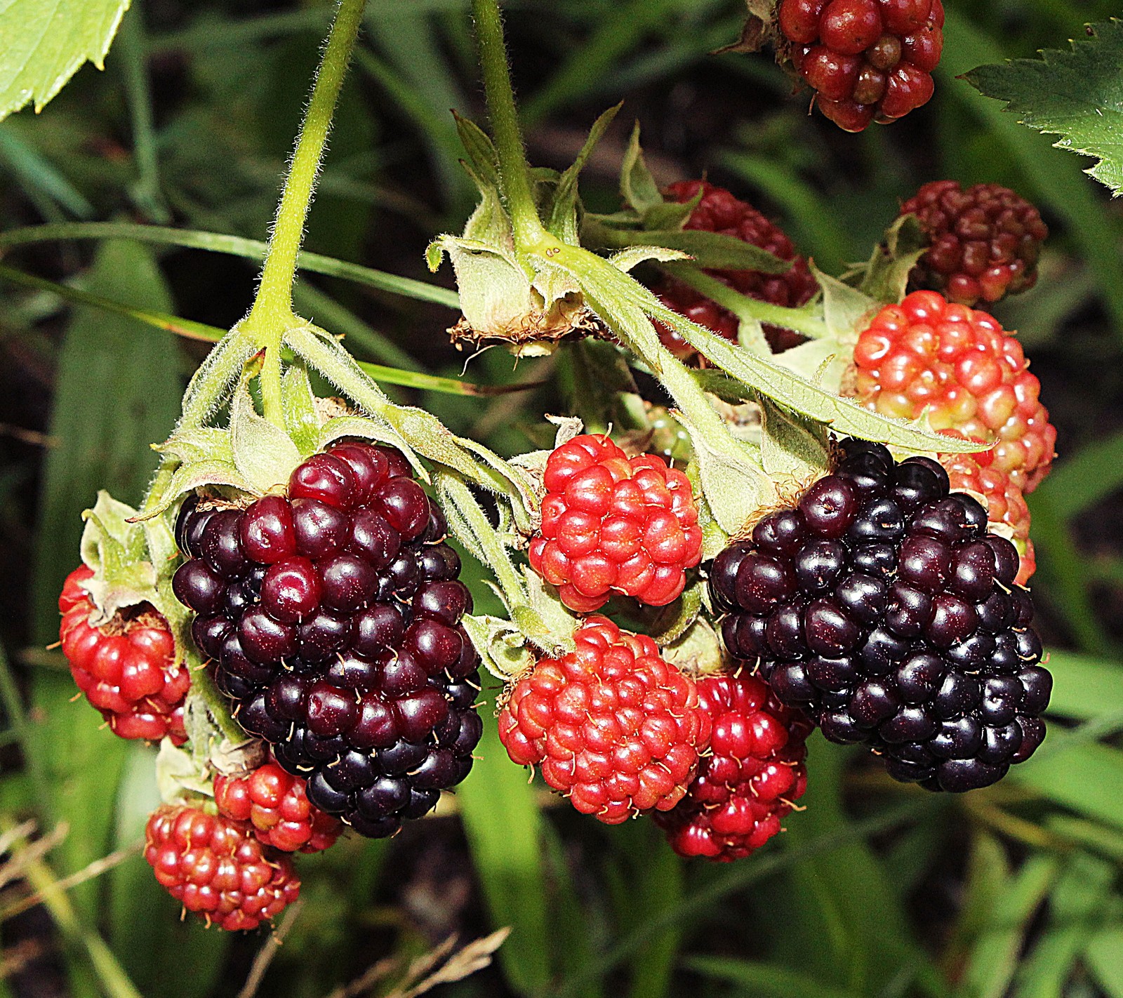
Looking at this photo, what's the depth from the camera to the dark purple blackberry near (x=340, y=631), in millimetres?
107 mm.

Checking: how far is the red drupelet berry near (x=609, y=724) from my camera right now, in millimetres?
112 mm.

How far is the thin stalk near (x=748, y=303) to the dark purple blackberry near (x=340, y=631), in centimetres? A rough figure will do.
4 cm.

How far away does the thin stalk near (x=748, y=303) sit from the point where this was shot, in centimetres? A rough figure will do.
13 cm.

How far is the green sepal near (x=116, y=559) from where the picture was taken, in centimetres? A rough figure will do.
12 cm.

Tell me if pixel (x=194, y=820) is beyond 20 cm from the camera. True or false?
False.

